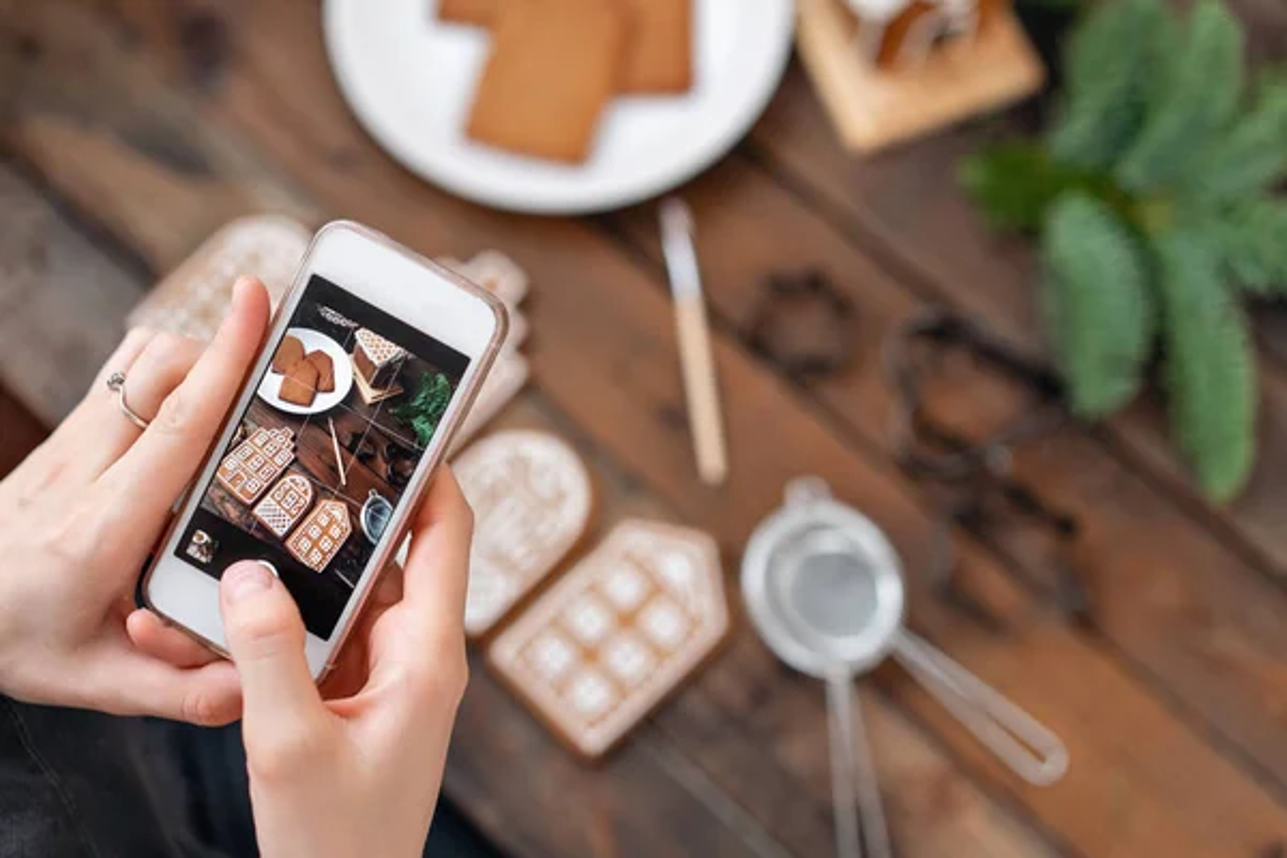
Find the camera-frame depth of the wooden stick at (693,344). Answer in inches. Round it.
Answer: It's roughly 26 inches from the lens.
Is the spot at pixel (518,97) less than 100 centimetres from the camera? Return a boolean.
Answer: true
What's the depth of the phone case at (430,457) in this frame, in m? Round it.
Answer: Roughly 0.52 metres from the viewpoint.
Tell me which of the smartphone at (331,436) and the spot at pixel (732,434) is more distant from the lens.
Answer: The spot at pixel (732,434) is the more distant one.
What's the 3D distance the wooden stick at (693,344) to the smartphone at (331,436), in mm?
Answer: Just about 184 millimetres.
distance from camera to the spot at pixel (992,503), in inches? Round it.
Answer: Roughly 26 inches from the viewpoint.
